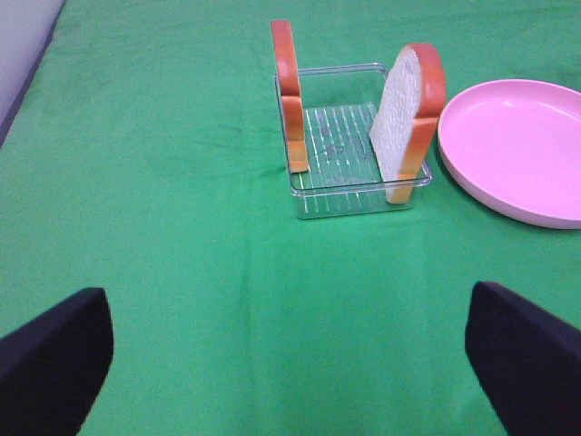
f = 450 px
> What is the forward (approach-axis) distance from the jaw tips to the bread at pixel (287, 67)?
0.317 meters.
> up/down in my cam frame to face the bread at pixel (287, 67)
Up.
